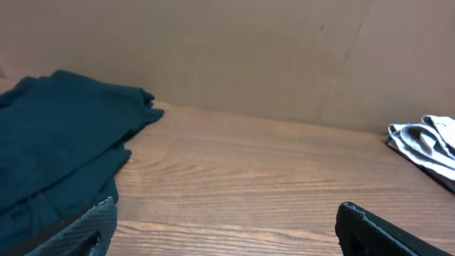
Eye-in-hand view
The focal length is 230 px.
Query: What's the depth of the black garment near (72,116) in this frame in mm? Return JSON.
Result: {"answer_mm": 401}
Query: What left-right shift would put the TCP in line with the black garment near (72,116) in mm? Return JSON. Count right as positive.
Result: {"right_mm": -273}
